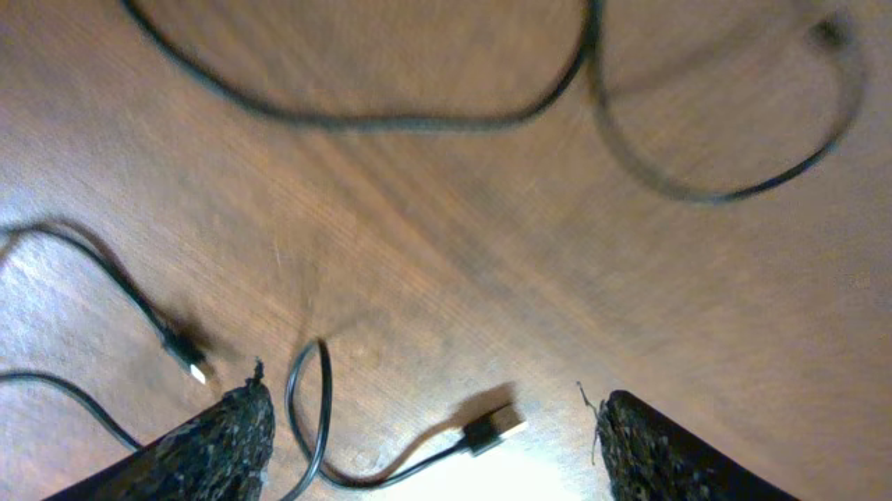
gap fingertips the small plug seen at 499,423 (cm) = 14
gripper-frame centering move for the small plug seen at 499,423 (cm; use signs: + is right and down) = [3, 10]
